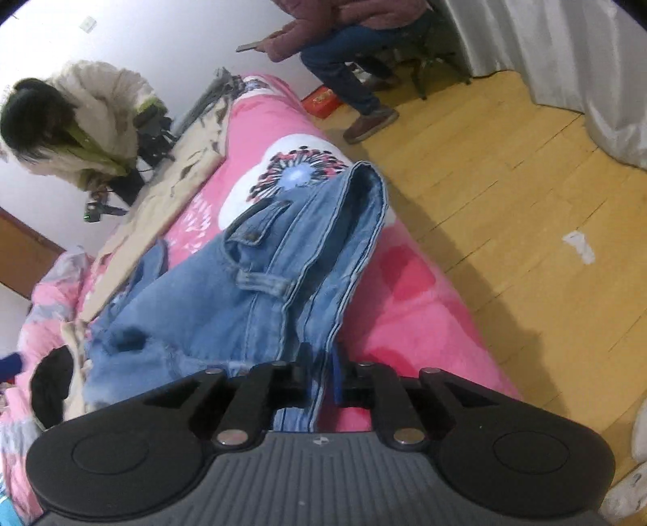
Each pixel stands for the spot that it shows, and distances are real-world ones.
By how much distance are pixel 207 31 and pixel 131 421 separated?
1701mm

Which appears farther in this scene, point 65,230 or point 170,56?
point 65,230

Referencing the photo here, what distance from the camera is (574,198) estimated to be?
0.569 m

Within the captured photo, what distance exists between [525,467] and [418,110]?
4.299 feet

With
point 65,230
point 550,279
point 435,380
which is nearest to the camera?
point 435,380

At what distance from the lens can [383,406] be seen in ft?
0.235

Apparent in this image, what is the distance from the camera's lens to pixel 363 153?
1129 mm

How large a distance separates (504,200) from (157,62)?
1.671m

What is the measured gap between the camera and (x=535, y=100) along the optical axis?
708mm

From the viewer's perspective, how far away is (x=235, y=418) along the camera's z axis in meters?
0.065

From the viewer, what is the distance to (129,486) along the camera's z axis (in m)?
0.036

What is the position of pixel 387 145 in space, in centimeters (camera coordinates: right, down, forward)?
(25.8, -50.5, 107.3)

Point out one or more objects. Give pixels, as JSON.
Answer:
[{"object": "pale coat", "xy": [81, 121]}, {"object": "jeans", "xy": [263, 291]}]

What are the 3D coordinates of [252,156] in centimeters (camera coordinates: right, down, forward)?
(-10.5, -18.3, 42.9)

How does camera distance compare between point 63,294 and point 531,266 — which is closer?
point 531,266

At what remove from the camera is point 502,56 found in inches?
30.37

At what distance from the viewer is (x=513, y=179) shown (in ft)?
2.318

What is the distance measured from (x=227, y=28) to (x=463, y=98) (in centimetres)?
117.9
